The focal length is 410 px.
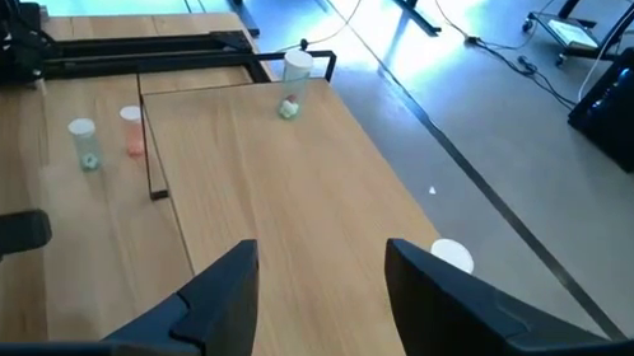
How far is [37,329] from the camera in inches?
13.69

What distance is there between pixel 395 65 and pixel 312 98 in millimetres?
2264

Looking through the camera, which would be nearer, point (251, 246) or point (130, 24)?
point (251, 246)

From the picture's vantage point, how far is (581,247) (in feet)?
5.999

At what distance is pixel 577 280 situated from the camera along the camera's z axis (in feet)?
5.544

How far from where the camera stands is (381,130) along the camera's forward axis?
208.0cm

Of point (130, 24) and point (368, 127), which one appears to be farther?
point (368, 127)

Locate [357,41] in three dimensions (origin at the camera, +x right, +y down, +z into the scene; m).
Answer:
(0.250, -0.870, 2.655)

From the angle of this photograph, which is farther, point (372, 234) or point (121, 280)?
point (121, 280)

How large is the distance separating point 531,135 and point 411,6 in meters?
1.386

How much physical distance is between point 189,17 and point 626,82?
240.9 centimetres

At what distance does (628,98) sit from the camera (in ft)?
7.464

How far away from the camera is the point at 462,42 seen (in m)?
2.984

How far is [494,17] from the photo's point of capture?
133.91 inches

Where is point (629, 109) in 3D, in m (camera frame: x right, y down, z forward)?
(1.647, -0.359, 2.277)

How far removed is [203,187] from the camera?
318 millimetres

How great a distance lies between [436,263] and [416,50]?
9.398ft

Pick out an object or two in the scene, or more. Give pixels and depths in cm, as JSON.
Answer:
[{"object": "shelf", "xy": [256, 184], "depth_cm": 33.3}, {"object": "green-based bottle", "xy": [294, 83], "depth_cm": 38.5}]
